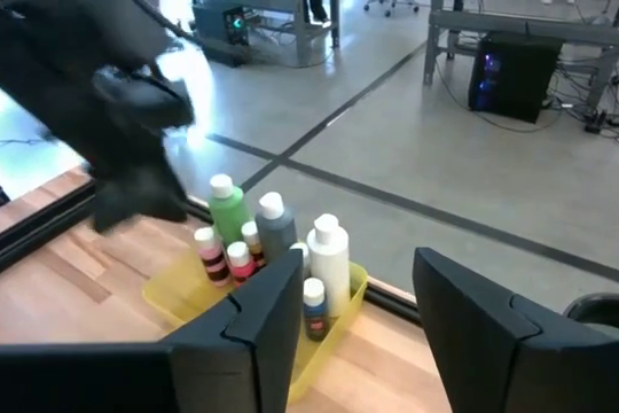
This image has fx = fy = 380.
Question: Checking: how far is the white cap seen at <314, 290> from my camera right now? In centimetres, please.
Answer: 44 centimetres

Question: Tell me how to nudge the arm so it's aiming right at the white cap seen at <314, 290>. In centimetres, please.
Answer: 3 centimetres to the left, then 20 centimetres down

